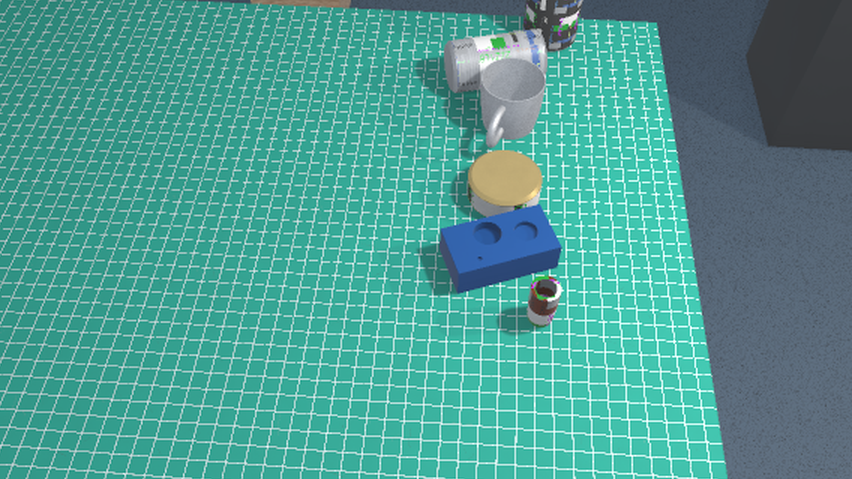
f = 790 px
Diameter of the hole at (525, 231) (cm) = 2.6 centimetres
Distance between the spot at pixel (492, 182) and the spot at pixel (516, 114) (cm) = 10.1 centimetres
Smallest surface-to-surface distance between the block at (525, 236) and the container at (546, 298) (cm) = 3.7 centimetres
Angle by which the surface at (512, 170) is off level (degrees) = 0°
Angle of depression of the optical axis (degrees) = 53°
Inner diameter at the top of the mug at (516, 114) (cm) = 7.4 centimetres
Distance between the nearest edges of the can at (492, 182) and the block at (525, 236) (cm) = 1.1 centimetres
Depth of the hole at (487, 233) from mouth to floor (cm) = 1.2 centimetres
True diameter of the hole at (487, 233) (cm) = 3.1 centimetres
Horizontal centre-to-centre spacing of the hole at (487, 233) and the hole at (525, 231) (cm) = 4.2 centimetres
